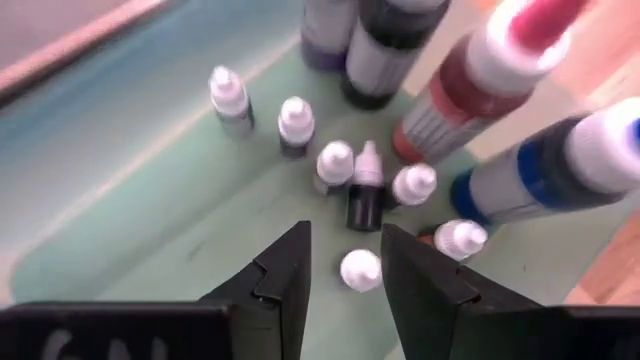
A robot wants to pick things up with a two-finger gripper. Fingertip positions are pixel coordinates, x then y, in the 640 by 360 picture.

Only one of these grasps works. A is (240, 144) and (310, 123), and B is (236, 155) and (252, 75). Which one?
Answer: B

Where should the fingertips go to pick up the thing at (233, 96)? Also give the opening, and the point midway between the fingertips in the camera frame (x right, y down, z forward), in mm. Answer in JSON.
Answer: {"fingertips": [[199, 124], [269, 102]], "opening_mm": 39, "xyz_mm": [-48, -38, 176]}

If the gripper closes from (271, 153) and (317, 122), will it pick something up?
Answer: Yes

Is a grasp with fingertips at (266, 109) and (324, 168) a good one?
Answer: No

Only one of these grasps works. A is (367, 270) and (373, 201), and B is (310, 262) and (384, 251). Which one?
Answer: B

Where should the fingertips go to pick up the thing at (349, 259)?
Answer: [[315, 272], [383, 269]]

